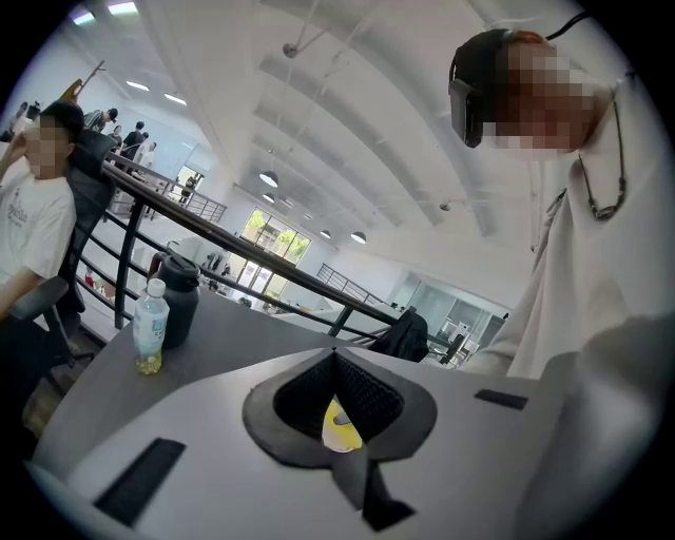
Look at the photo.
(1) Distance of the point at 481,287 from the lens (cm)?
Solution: 273.6 cm.
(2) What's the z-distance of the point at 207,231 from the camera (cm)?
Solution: 63.5 cm.
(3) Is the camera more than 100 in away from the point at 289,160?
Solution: Yes.
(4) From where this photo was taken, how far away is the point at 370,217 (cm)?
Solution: 549.0 cm.
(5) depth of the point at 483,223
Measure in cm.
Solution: 258.3 cm.
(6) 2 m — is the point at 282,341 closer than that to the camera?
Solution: Yes.
